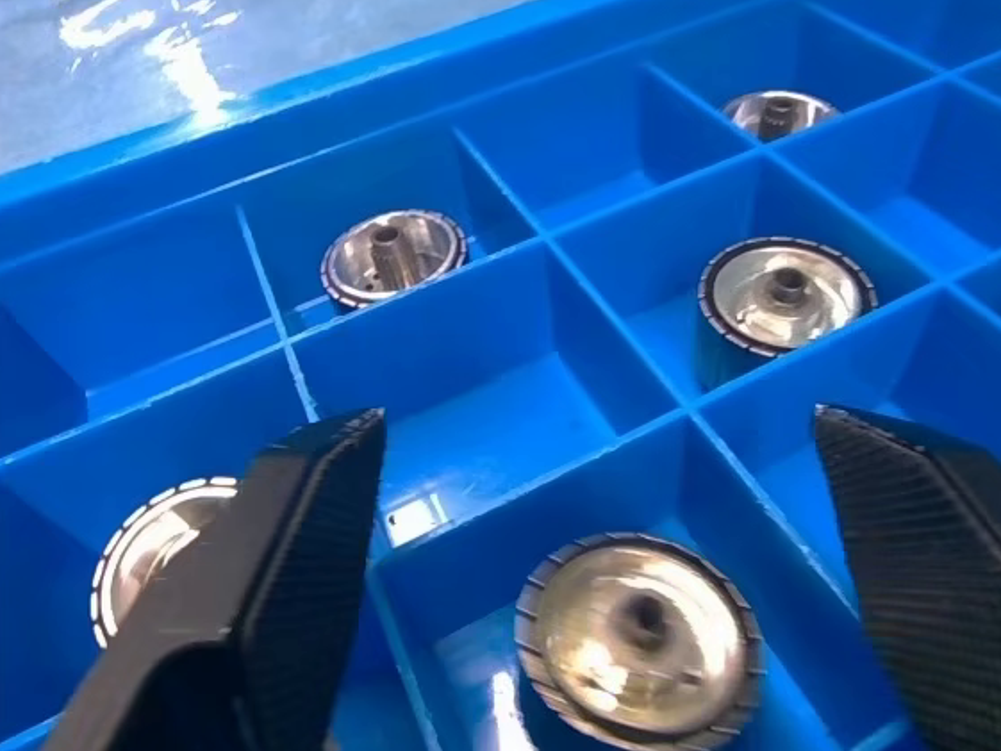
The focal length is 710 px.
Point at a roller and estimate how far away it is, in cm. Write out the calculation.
Pixel: (637, 643)
Opposite edges: (520, 601), (758, 685)
Size in pixels = √((758 - 520)² + (685 - 601)²) = 252 px
True size ≈ 3.8 cm
Depth = focal length · true size / size in pixels = 710 · 3.8 / 252 = 10.7 cm
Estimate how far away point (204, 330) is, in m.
0.182
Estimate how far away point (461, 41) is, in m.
0.170
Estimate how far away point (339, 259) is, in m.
0.171
